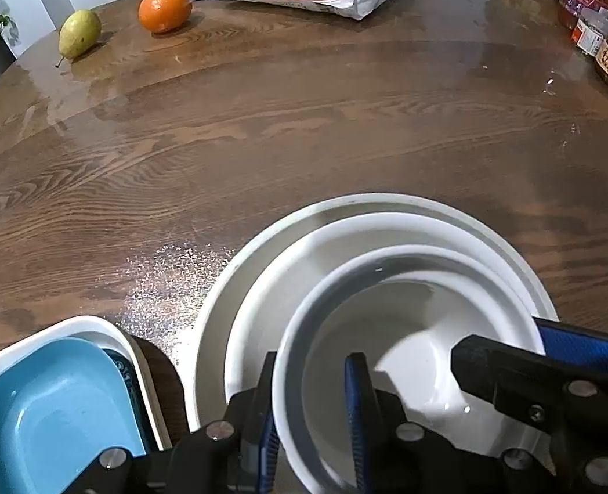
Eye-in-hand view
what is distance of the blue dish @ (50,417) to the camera Around 148 millimetres
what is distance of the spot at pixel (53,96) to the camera Around 309 millimetres
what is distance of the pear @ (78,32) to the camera Around 308 millimetres
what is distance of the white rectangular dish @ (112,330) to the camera Around 154 millimetres
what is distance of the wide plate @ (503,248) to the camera Around 124 millimetres
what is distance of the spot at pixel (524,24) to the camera Around 315 millimetres
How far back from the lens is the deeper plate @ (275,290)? Around 124 millimetres
